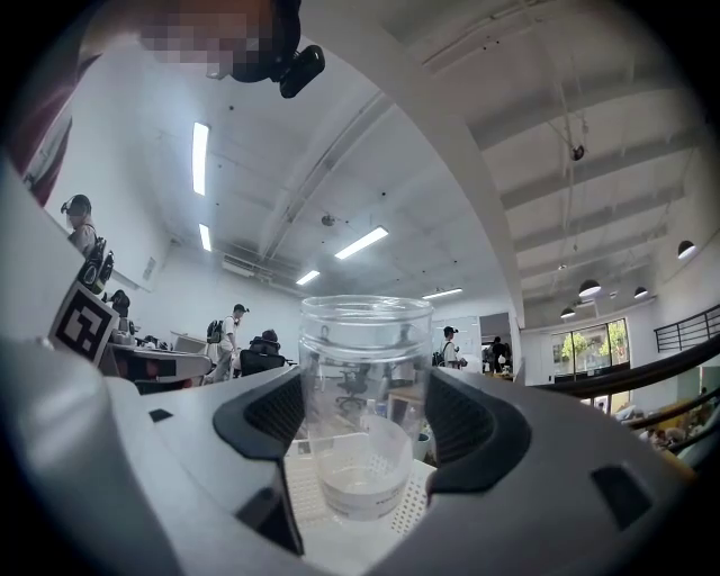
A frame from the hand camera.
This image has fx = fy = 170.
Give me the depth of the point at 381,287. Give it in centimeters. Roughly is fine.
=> 648 cm
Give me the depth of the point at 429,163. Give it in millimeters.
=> 2071 mm
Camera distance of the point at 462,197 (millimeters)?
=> 2514 mm
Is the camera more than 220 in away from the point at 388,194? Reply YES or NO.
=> NO
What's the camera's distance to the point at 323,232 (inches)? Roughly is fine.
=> 147 in
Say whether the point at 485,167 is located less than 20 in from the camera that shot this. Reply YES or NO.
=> NO
